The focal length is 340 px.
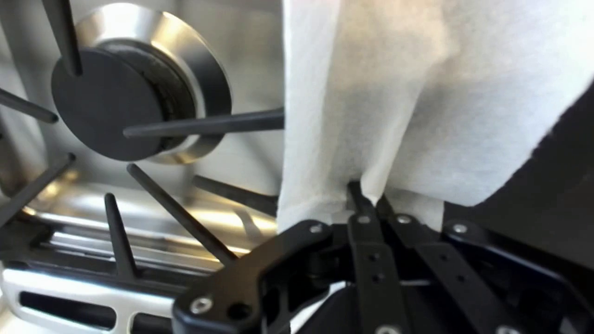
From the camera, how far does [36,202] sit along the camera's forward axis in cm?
30.4

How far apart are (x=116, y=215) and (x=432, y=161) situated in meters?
0.21

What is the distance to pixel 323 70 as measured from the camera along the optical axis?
134 millimetres

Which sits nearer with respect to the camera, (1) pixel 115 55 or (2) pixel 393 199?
(2) pixel 393 199

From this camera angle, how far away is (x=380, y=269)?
0.09 meters

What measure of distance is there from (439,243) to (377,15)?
0.09 m

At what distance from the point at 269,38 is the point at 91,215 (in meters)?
0.22

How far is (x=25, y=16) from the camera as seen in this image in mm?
230

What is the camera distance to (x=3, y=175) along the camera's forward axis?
0.29 metres

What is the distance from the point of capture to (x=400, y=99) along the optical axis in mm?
139

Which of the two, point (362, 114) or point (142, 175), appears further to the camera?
point (142, 175)

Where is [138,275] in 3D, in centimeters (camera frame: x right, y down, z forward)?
(-12.6, 8.4, 26.7)

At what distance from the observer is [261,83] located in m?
0.25

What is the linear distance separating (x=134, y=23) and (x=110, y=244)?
0.594 ft

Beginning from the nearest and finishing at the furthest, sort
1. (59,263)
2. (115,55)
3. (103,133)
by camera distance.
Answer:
(115,55), (103,133), (59,263)

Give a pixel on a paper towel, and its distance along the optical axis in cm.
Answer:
(395, 102), 14.0 cm

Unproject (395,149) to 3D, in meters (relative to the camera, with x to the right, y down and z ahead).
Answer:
(0.042, -0.008, 0.150)

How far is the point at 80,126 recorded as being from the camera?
0.775 feet
